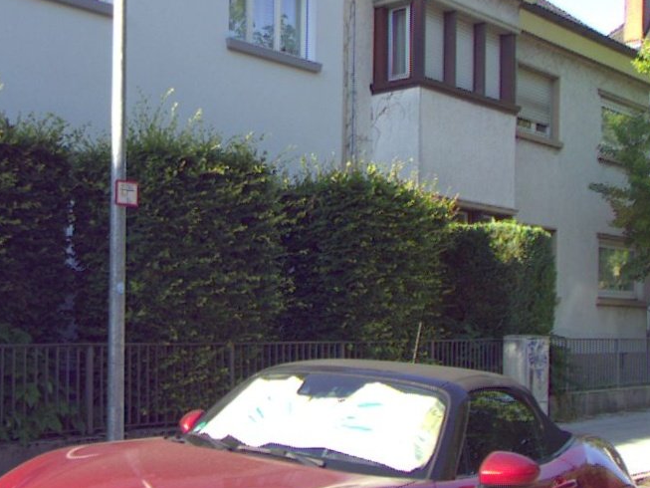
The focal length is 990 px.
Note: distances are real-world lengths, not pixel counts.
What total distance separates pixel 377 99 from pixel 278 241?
23.7 feet

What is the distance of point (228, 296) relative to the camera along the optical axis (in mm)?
9490

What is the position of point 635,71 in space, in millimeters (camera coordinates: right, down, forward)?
(6763, -3709, 25205)

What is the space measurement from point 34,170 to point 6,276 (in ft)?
3.28

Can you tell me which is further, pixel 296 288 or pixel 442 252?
pixel 442 252

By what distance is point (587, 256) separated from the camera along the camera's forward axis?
75.8 feet

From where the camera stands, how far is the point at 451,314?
14568 millimetres

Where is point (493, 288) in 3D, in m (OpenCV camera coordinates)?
(2.17, 0.60, 14.38)

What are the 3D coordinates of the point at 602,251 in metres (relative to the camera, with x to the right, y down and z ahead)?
(5.78, 0.22, 23.66)

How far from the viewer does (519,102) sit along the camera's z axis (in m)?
18.6

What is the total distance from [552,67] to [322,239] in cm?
1186

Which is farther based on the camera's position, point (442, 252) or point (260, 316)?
point (442, 252)

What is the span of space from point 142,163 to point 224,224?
1006 mm

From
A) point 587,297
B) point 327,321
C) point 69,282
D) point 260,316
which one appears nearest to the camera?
point 69,282

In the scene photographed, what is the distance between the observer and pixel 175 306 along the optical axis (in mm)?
8916

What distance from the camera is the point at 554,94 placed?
22321mm

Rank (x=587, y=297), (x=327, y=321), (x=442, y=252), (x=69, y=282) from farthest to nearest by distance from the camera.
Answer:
1. (x=587, y=297)
2. (x=442, y=252)
3. (x=327, y=321)
4. (x=69, y=282)

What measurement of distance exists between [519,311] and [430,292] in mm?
1421

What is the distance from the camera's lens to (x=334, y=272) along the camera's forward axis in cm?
1133

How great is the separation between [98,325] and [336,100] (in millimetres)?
7441

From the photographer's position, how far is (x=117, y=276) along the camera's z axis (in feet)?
29.4

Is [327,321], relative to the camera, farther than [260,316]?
Yes

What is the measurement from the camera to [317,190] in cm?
1157
